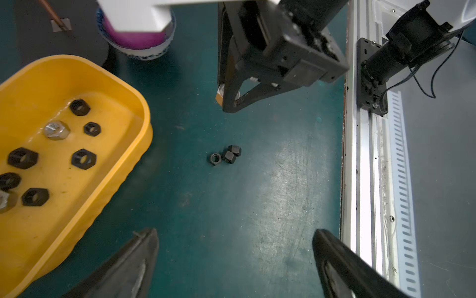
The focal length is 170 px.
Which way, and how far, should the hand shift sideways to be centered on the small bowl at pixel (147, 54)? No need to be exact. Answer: left: 5 inches
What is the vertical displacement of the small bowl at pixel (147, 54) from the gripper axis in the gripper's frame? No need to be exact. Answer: up: 3 inches
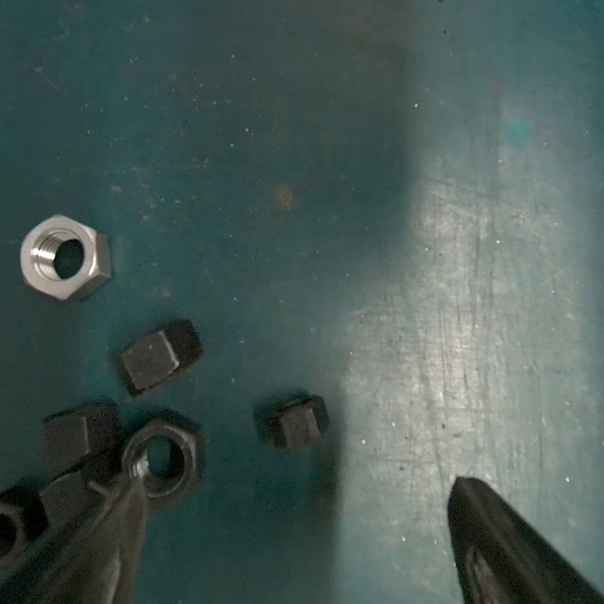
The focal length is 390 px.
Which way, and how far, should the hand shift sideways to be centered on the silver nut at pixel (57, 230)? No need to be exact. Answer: left: 3 inches
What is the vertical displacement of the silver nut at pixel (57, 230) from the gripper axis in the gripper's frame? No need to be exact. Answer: up: 2 inches
